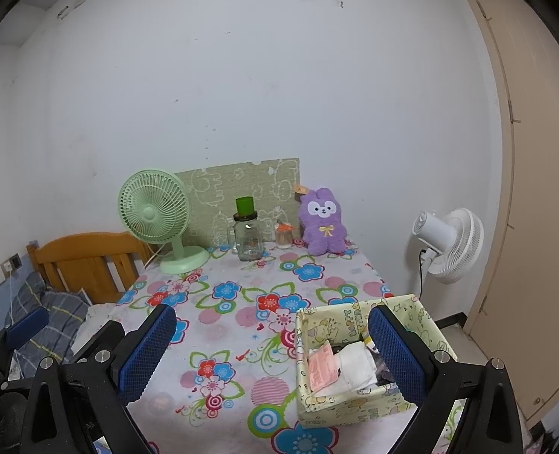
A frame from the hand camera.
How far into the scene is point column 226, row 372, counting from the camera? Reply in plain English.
The z-distance from the camera to point column 226, row 372 is 31.8 cm.
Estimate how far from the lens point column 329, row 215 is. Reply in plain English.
The depth of point column 329, row 215 is 69.4 cm.
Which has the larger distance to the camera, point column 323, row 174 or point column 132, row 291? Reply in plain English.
As for point column 323, row 174 and point column 132, row 291, the farther away is point column 323, row 174.
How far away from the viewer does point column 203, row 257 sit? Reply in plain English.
The camera sees point column 203, row 257 at a depth of 72.1 cm.
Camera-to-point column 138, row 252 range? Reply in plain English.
Point column 138, row 252 sits 80.6 cm from the camera.
